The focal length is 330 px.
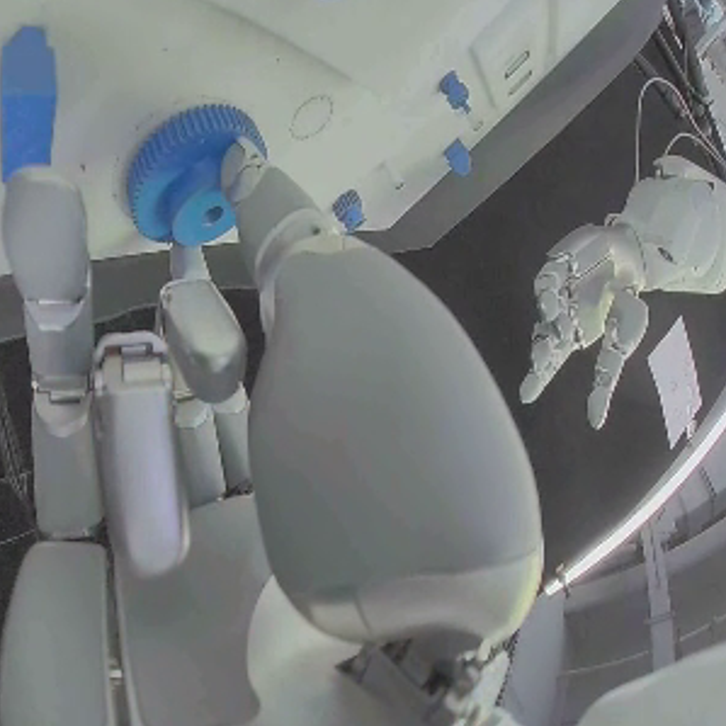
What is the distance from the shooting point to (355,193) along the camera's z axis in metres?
0.231

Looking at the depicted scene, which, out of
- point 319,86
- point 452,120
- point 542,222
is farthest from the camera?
point 542,222

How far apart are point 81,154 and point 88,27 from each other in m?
0.039

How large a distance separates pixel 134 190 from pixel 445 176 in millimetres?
340

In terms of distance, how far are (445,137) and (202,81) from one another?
8.91 inches

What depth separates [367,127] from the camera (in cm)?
17.0

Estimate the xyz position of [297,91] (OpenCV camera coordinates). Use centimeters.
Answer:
(-2.3, -8.9, 11.3)

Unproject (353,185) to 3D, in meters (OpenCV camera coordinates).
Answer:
(-0.004, -0.104, 0.228)

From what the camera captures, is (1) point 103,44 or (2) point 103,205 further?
(2) point 103,205

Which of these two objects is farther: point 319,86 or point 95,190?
point 319,86

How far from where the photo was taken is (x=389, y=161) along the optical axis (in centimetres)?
22.9

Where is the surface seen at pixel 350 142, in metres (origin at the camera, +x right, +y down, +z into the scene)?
(-0.003, -0.102, 0.173)

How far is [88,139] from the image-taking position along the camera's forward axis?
67 millimetres

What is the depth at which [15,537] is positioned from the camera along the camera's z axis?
34.5 cm

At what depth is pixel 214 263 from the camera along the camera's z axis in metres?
0.200

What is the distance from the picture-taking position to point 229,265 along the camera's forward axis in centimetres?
21.8

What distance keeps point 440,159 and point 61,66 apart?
307 mm

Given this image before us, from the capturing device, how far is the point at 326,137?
0.506 feet

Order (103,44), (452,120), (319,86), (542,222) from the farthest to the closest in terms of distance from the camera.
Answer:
(542,222), (452,120), (319,86), (103,44)

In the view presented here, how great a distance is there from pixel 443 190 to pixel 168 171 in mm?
378

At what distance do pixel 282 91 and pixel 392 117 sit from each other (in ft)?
0.298

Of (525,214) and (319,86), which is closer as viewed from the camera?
(319,86)

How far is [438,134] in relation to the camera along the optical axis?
238mm
